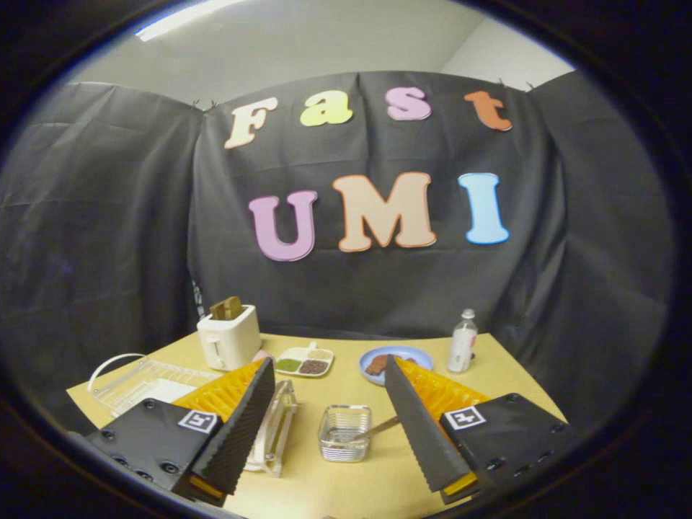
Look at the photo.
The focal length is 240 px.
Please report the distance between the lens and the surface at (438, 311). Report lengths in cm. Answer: 80.5 centimetres.
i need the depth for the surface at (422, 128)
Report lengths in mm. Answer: 781 millimetres.
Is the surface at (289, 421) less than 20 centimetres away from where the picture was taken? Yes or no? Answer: No.
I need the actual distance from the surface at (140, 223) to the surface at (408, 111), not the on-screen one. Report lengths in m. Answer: 1.193 metres.
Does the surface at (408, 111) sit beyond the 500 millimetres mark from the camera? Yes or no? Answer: Yes.
